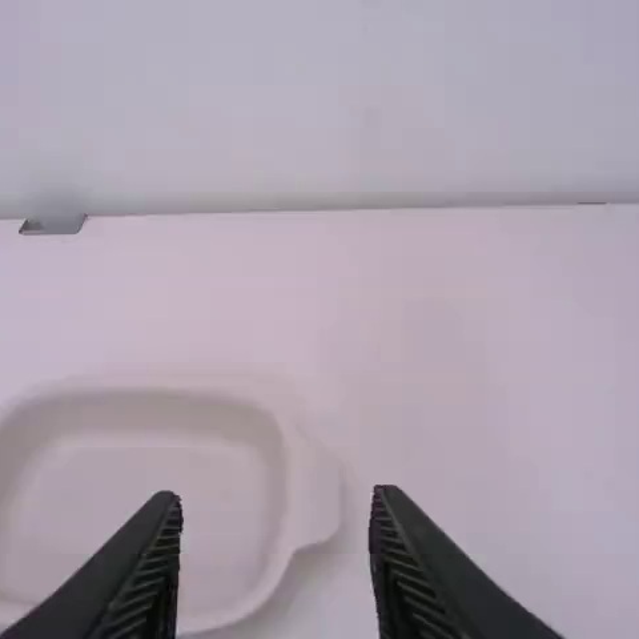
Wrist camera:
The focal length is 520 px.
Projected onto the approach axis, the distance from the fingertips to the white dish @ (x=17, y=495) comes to 169 mm.
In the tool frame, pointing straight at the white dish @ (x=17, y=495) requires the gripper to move down.
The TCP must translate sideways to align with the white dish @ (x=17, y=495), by 159 mm to the left.
